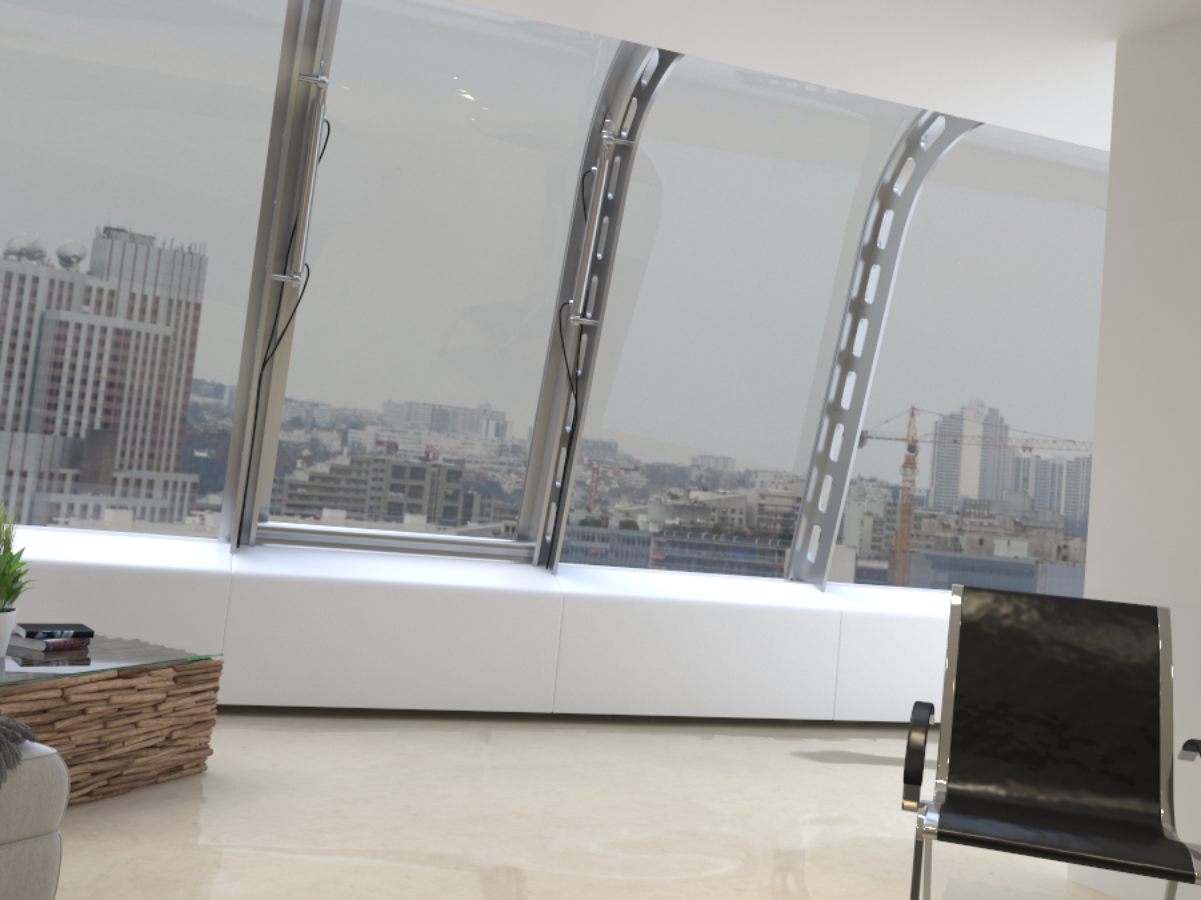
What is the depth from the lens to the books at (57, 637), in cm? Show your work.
Edge pixels: (12, 635), (93, 635)
True size across the view ≈ 28.5 cm
Size in pixels = 93 − 12 = 81 px
Focal length ≈ 1180 px
Depth = focal length × true size ÷ size in pixels = 1180 × 28.5 ÷ 81 = 415.2 cm
